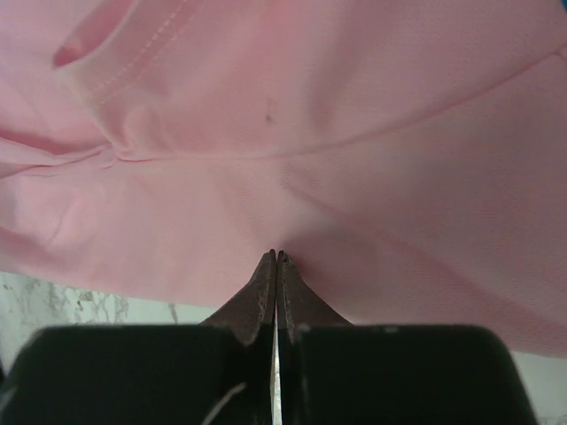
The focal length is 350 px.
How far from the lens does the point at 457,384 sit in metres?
0.031

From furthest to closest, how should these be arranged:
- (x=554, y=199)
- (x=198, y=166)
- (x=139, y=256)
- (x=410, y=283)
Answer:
1. (x=139, y=256)
2. (x=198, y=166)
3. (x=410, y=283)
4. (x=554, y=199)

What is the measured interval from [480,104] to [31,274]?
0.373m

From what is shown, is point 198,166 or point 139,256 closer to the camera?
point 198,166

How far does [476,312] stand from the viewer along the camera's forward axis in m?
0.128

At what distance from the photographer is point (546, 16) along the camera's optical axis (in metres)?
0.093

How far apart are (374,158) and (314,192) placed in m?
0.028

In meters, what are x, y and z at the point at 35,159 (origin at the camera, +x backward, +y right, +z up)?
(-0.245, -0.176, 0.038)

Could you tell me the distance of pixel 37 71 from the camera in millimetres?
225

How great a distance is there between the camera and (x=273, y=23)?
0.125 meters

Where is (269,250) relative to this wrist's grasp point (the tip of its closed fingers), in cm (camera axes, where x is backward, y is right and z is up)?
(-1.2, -0.4, 0.4)

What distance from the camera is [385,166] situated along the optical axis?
12.4 centimetres

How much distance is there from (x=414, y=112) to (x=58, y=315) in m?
0.377

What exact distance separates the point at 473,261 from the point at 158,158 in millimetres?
151

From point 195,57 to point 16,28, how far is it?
168mm

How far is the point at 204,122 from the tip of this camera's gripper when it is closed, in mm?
69

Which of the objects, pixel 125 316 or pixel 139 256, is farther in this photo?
pixel 125 316

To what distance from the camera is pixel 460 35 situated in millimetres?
101

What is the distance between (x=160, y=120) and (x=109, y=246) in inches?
5.00

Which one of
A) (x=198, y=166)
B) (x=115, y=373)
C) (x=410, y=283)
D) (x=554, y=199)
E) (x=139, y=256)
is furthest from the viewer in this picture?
(x=139, y=256)

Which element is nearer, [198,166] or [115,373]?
[115,373]

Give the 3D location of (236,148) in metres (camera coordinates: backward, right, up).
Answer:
(-0.151, -0.020, 0.028)

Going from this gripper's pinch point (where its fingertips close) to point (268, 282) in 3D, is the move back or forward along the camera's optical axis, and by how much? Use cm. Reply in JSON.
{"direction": "back", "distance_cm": 4.0}

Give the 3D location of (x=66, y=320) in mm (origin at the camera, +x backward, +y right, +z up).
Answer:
(-336, -211, -106)

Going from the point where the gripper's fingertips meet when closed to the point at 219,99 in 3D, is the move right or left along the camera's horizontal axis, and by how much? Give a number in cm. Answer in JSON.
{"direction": "left", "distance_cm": 2.4}

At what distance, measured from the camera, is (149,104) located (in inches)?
6.18

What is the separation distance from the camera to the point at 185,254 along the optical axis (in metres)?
0.199
